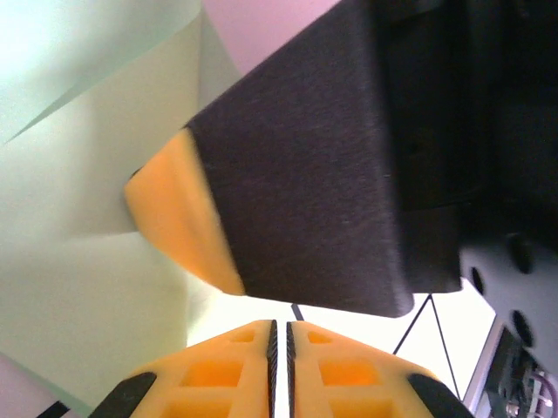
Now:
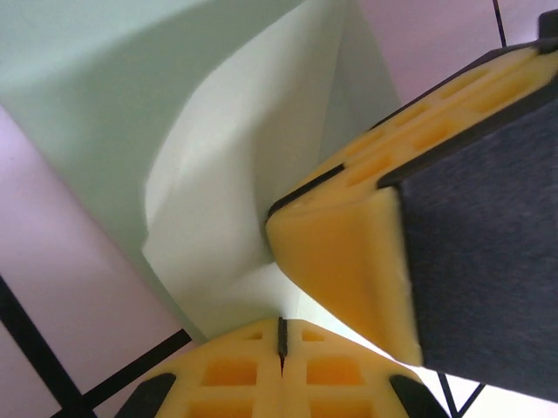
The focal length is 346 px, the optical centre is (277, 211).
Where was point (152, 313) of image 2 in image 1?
[17, 394]
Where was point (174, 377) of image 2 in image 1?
on the gripper
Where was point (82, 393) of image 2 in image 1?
out of view
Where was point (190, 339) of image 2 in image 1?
[67, 409]
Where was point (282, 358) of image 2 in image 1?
on the gripper
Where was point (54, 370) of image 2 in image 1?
out of view
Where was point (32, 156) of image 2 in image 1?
out of view
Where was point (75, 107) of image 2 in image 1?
out of view
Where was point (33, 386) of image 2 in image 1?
out of view
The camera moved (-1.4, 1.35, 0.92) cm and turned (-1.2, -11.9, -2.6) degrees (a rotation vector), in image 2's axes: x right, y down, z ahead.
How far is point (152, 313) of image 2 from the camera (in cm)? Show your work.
Match in image 1: (17, 394)
Lens distortion: small
Corrected for the turn = (17, 394) rotated by (1.2, 11.9, 2.6) degrees = (111, 355)
Disparity in y = 355 - 313 = 42 px
Pixels from centre = 355 - 211 = 144 px
Depth = (focal length * move down - pixels from centre * move ahead) / disparity = (346 * 1.35 - 144 * 0.92) / 42 = (467.1 - 132.48) / 42 = 334.62 / 42 = 8.0 cm
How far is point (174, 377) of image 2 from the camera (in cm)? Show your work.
Match in image 1: it moves with the camera, so can't triangulate
Depth ≈ 6.3 cm
